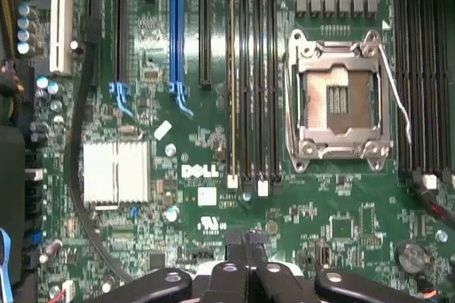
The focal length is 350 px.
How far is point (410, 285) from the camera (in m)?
0.25
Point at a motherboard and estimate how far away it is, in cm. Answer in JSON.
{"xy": [273, 93], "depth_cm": 25.1}
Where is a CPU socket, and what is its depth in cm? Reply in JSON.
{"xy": [336, 82], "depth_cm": 25.2}
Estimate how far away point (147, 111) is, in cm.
25.1
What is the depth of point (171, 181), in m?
0.25
